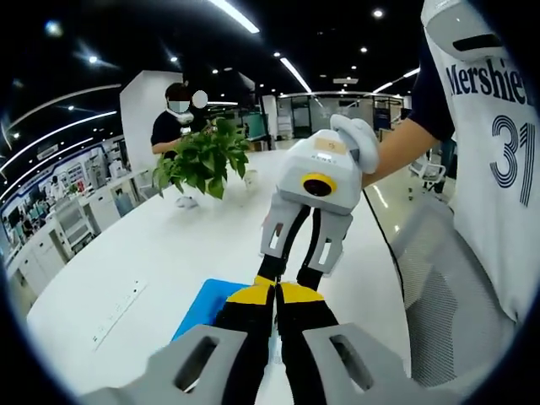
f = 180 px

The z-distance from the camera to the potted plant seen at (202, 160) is fifty-two centimetres.
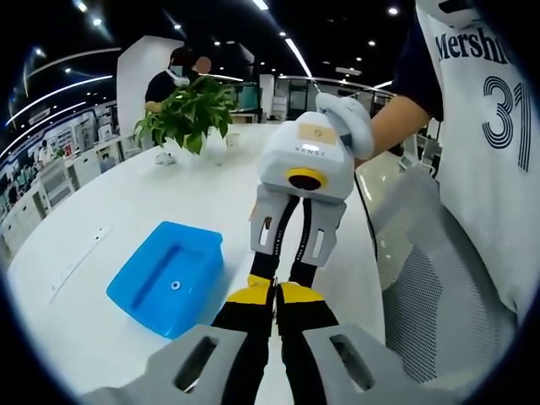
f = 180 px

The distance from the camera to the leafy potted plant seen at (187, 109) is forty-five centimetres.
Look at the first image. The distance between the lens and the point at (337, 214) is seventeen centimetres.
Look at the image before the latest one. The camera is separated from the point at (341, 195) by fourteen centimetres.
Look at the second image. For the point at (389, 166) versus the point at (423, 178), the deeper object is the point at (389, 166).
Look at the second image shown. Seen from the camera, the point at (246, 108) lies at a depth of one hundred sixty centimetres.
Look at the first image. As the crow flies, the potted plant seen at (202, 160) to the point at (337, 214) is forty-eight centimetres.
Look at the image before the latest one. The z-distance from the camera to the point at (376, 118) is four hundred eighty-nine centimetres.
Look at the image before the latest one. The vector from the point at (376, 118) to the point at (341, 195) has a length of six hundred fifty-seven centimetres.
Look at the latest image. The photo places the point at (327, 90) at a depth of five hundred twenty centimetres.
